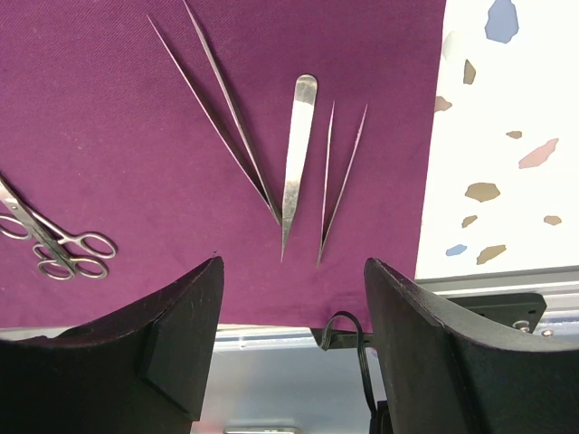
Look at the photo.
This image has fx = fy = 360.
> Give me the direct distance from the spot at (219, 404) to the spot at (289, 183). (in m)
The distance is about 0.50 m.
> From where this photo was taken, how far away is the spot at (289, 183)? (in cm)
21 cm or so.
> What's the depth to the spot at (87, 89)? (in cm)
17 cm or so.
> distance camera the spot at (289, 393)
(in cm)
51 cm, roughly.
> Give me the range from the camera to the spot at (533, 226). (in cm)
23 cm.
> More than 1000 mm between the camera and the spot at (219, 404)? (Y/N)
N.
